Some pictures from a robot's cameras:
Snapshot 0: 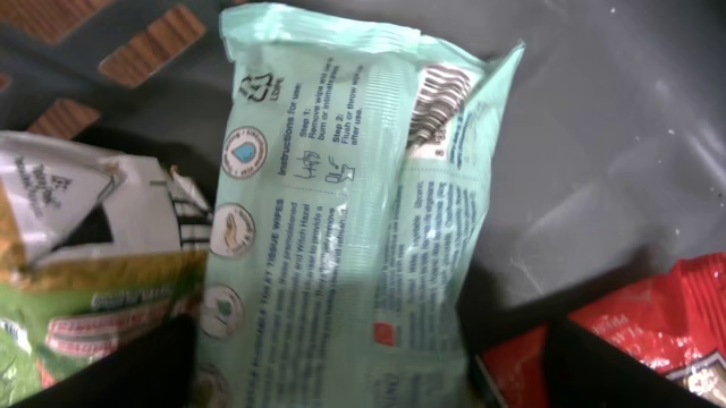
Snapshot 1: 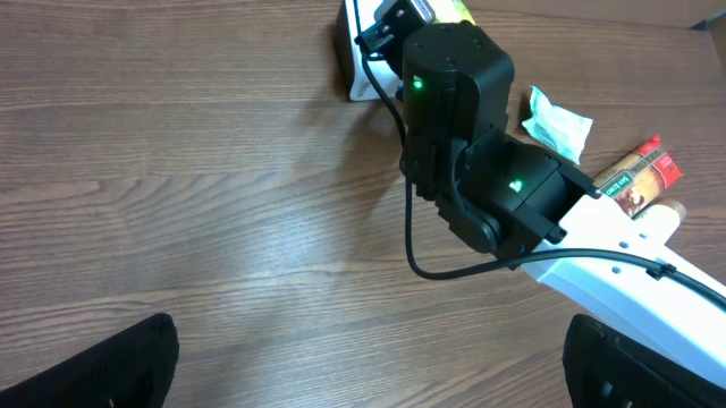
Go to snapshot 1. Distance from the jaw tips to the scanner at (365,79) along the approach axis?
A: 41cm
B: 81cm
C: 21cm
A
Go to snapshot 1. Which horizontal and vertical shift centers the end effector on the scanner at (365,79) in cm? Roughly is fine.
0cm to the right, 1cm up
